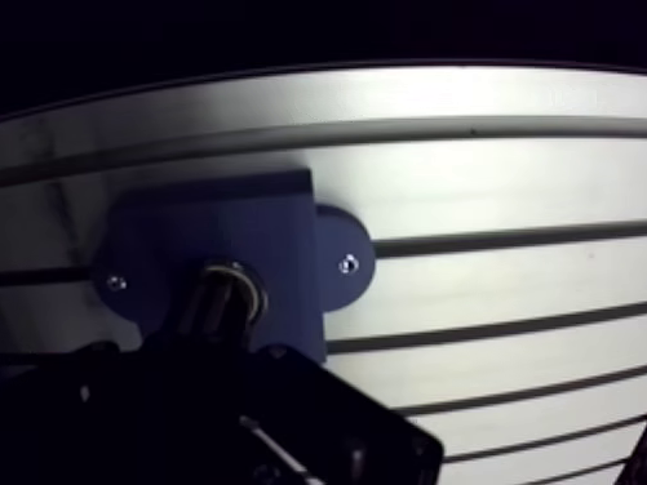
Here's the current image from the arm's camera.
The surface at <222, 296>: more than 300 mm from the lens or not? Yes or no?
No
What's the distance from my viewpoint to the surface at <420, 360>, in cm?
23.4 cm
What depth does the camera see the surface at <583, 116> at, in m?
0.181 m
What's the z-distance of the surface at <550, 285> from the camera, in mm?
217 mm
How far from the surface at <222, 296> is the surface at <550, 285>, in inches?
6.0 in
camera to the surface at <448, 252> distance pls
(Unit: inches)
8.2 in
